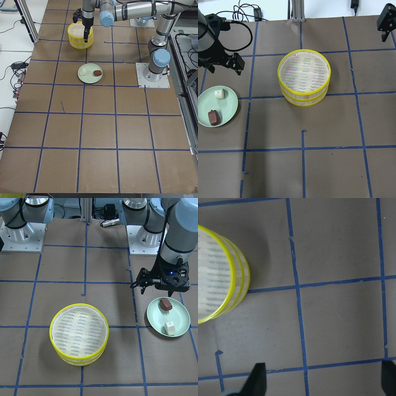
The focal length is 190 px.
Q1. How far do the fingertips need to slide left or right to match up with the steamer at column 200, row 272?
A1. Left 25.3 cm

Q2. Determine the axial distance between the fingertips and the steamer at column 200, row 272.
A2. Roughly 27.9 cm

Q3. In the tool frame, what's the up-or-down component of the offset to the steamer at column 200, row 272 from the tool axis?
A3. Up 8.2 cm

